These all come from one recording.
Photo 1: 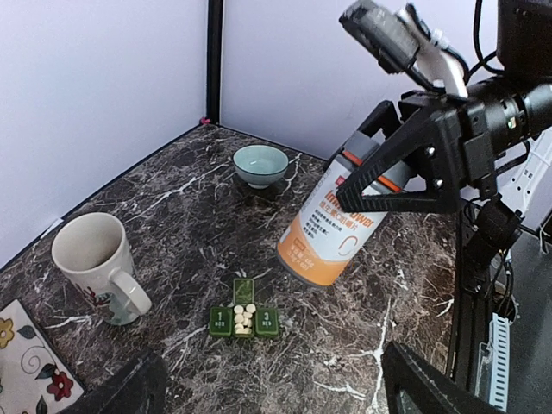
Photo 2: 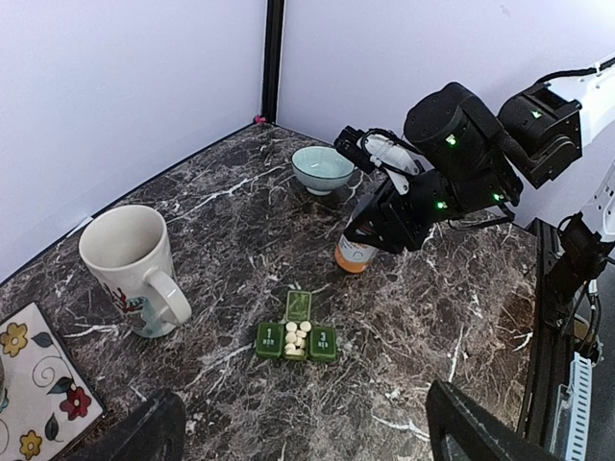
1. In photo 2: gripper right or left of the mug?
Right.
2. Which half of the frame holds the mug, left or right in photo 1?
Left.
